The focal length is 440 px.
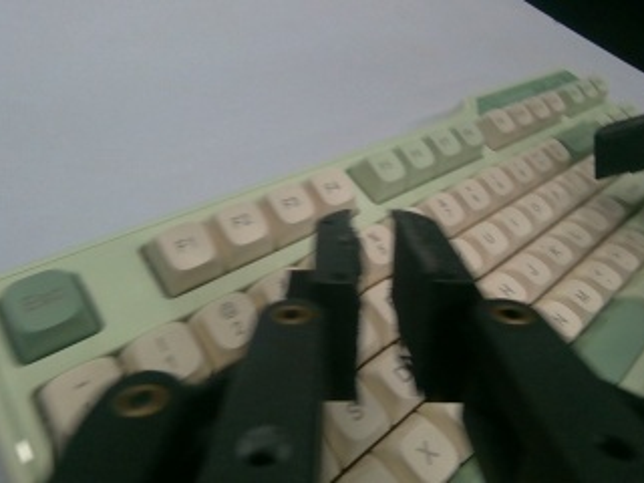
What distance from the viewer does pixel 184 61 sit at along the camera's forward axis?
0.830 feet

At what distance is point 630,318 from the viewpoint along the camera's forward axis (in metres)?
0.16

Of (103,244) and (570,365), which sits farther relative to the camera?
(103,244)

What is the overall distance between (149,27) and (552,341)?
286 millimetres

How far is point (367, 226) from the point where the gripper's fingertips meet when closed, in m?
0.05

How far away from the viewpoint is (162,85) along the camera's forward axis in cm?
23.3

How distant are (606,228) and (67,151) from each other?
23.8 centimetres

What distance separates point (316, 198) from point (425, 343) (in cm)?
8.0

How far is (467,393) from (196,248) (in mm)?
82

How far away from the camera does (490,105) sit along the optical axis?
239 millimetres

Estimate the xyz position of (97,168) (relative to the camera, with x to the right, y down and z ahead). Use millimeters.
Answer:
(-96, -31, 186)

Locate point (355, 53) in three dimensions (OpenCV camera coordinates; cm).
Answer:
(2.4, -13.4, 31.0)

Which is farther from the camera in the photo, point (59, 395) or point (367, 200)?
point (367, 200)

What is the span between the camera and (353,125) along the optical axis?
250mm

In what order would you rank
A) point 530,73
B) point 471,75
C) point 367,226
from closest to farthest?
point 367,226 < point 471,75 < point 530,73

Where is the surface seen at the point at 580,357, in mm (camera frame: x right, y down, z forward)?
(38, 17, 63)

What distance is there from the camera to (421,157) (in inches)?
7.05

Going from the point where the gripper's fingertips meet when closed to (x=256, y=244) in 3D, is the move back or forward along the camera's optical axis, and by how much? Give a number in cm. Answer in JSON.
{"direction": "forward", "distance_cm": 2.1}

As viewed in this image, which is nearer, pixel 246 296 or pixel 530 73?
pixel 246 296

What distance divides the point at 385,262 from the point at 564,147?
0.15 m

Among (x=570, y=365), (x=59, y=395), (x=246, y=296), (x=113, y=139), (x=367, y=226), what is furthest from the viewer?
(x=113, y=139)

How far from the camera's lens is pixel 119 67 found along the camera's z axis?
0.771 ft

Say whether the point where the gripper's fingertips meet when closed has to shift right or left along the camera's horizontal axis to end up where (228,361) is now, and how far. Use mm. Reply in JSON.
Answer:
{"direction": "left", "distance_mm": 36}

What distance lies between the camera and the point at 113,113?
21.0 cm

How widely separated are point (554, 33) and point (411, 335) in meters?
0.48

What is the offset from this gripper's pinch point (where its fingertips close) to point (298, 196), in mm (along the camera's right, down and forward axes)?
(-19, -22, 34)

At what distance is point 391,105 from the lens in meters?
0.28
